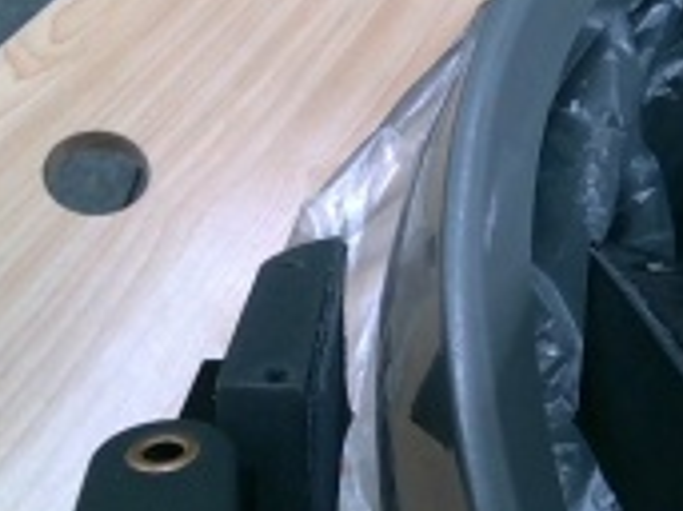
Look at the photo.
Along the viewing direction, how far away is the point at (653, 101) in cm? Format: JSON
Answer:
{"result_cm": 19.1}
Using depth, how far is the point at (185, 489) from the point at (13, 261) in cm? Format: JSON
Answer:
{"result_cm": 35.8}
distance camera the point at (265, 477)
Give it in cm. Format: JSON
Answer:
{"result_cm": 7.5}
